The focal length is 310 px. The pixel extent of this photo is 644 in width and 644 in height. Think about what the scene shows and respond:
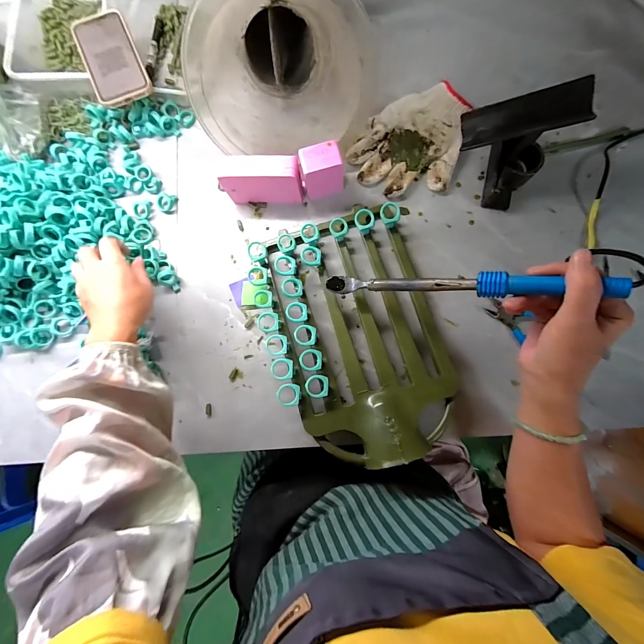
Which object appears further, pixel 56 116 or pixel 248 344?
pixel 56 116

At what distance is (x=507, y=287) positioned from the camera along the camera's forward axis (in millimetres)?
286

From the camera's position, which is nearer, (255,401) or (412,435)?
(412,435)

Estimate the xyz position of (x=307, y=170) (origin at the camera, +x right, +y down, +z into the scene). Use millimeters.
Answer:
(-20, -200, 405)

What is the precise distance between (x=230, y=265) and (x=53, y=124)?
0.369 meters

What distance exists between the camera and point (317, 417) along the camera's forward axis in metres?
0.381

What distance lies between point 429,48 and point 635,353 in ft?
1.839

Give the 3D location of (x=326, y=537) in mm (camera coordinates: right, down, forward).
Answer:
(6, 246, 349)

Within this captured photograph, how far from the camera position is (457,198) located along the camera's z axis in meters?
0.460

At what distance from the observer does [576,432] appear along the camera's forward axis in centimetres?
29.3

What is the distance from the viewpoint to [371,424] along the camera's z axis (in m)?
0.363

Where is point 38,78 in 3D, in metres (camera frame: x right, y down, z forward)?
(-0.447, -0.384, 0.482)

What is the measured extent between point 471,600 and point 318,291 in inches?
13.81

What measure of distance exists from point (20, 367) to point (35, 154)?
0.332 metres

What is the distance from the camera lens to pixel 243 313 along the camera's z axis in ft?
1.470

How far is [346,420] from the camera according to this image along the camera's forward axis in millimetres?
376

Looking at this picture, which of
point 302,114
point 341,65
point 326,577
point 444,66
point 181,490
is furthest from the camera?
point 444,66

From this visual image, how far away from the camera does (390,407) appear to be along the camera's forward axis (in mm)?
375

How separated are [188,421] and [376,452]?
263mm

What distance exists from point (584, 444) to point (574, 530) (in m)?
0.499

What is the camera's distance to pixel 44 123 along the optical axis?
479mm

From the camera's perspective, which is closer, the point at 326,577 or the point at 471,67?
the point at 326,577

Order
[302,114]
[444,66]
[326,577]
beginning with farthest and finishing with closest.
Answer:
[444,66] > [302,114] > [326,577]
